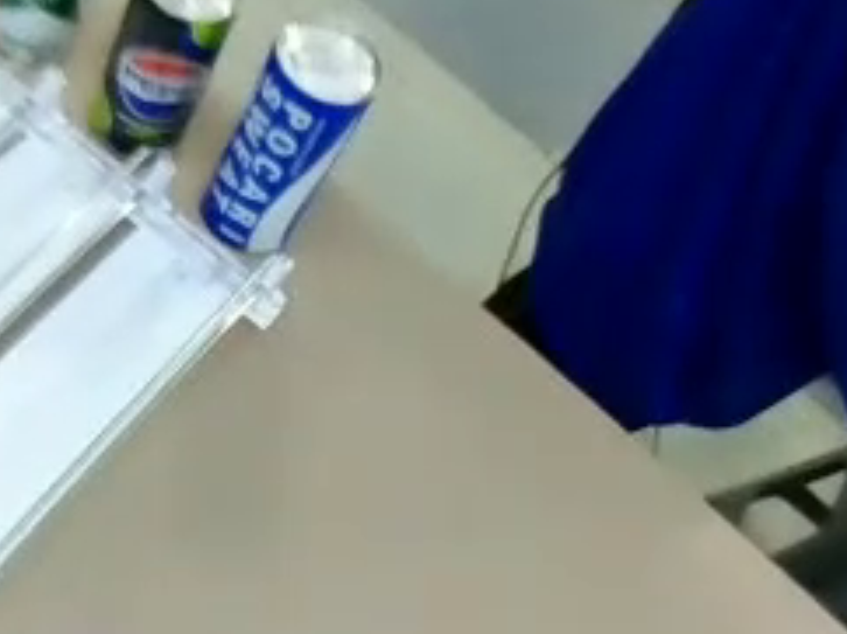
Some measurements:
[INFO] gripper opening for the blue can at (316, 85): 4.6 cm.
